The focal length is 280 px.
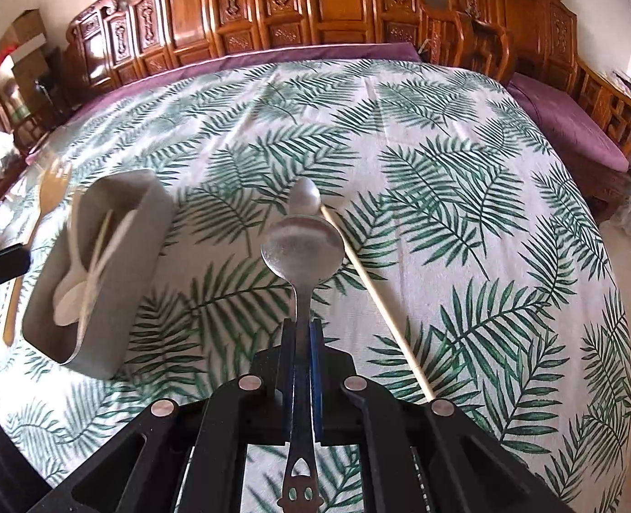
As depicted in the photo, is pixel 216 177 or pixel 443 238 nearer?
pixel 443 238

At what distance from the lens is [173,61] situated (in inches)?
40.43

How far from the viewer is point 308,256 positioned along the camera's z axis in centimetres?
14.6

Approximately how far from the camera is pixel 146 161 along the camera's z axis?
0.349 metres

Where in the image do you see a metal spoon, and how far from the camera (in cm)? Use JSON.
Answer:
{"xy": [303, 253], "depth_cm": 14.6}

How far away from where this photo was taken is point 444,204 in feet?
0.836

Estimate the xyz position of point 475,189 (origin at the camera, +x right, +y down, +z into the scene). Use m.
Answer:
(0.176, -0.073, 0.264)

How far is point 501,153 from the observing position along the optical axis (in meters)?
0.299

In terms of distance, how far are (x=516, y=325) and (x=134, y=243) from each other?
33.3cm

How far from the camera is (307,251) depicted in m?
0.147

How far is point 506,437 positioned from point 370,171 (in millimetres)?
278

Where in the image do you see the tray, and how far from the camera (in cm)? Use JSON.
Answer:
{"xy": [130, 280], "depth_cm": 20.7}

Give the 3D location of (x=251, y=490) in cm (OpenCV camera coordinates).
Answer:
(-4.1, 15.7, 13.6)

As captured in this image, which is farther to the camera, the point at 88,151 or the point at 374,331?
the point at 88,151

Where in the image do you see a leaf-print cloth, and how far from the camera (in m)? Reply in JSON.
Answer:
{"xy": [463, 189], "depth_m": 0.266}

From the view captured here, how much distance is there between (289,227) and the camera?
0.153 metres

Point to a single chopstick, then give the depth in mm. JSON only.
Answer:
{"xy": [376, 298], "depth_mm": 208}

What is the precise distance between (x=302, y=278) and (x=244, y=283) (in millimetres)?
102

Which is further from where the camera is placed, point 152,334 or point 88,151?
point 88,151

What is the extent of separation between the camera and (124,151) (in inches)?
15.13

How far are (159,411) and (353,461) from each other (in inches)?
5.59
